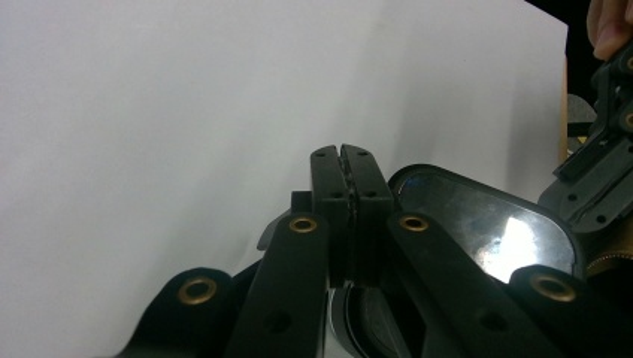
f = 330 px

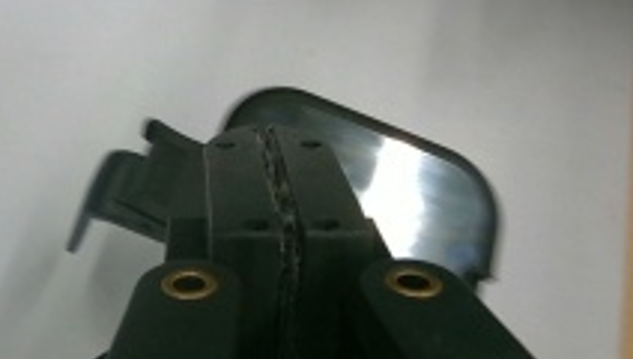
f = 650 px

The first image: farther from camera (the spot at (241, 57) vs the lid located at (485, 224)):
the spot at (241, 57)
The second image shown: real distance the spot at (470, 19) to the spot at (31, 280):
224mm
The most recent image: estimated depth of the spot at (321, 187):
95mm
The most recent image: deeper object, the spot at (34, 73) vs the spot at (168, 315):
the spot at (34, 73)
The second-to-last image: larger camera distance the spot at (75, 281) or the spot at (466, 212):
the spot at (75, 281)
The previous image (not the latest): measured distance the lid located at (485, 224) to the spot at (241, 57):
197mm
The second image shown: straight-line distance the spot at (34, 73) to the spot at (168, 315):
200mm
